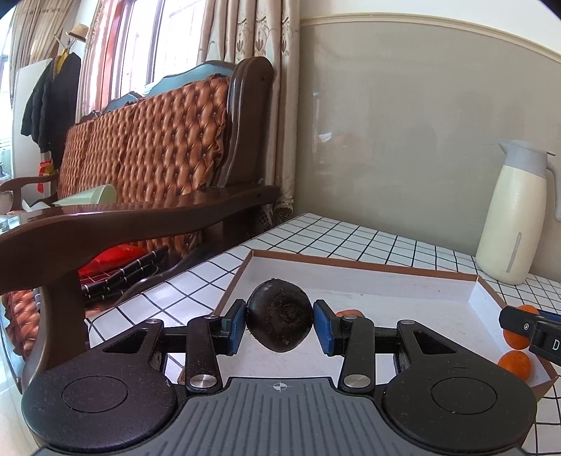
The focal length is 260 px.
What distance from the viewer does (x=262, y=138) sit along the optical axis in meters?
0.631

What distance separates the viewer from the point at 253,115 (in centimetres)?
57.3

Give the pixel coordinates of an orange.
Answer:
(515, 365)

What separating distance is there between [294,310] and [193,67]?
82.0 centimetres

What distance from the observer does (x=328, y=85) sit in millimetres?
577

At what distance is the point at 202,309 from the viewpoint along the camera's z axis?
0.927ft

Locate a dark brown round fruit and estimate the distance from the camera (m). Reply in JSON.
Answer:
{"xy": [279, 314], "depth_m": 0.136}

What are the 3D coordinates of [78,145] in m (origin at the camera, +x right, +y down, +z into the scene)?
(-1.140, -0.551, 1.075)

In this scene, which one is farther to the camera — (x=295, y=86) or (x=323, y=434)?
(x=295, y=86)

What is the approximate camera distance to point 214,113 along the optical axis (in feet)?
1.814

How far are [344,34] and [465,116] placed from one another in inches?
14.33

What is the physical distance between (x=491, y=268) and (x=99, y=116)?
5.165 ft

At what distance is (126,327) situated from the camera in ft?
0.774

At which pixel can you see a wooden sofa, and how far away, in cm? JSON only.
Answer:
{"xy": [158, 140], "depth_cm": 65.4}

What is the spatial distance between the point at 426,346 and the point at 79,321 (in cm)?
41.5

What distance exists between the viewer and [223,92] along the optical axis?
541mm

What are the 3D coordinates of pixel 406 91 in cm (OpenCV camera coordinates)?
(29.3, -35.3, 48.6)

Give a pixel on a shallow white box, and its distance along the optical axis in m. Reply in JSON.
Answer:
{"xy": [351, 277], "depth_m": 0.326}

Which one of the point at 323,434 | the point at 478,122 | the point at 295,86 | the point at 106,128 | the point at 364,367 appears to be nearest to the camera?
the point at 323,434

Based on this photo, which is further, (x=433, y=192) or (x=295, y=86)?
(x=295, y=86)

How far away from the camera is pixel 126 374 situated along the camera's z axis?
0.185ft
